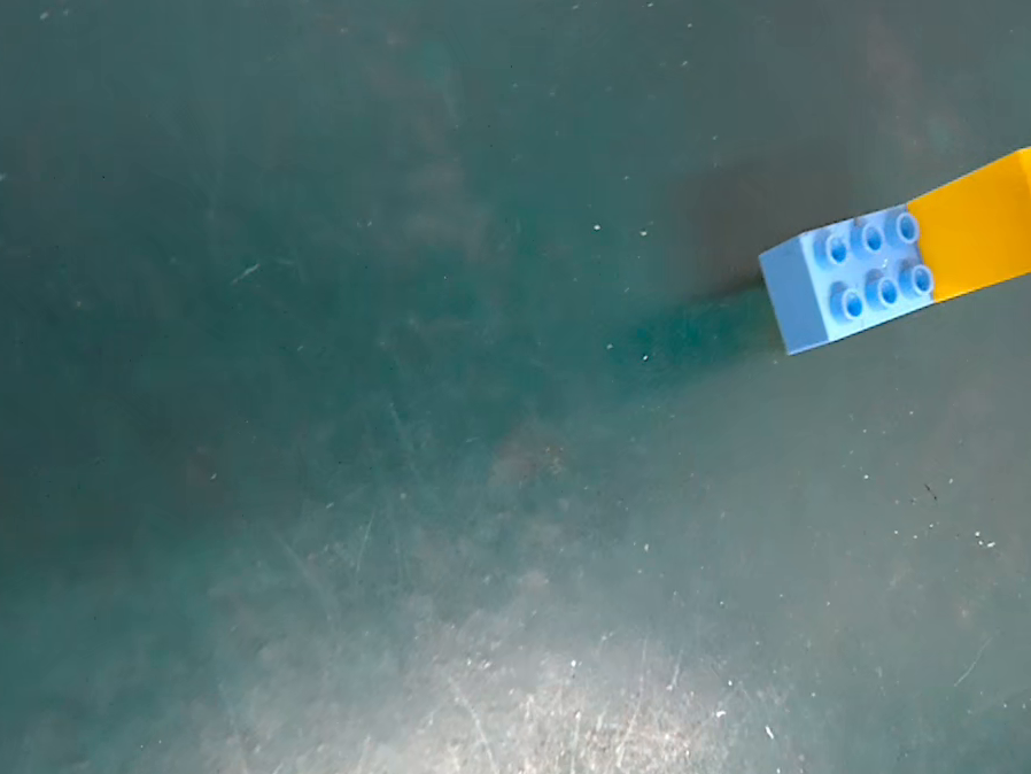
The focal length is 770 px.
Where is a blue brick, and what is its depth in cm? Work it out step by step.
Location: (849, 276)
Edges: (772, 301), (920, 256)
Size in the image = sqrt((920 - 772)^2 + (301 - 256)^2) = 155 px
Physical size: about 4.9 cm
Distance from the camera = focal length * physical size / size in the image = 770 * 4.9 / 155 = 24.3 cm
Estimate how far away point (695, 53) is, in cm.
28.4
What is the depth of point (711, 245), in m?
0.28
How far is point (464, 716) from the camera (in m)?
0.23
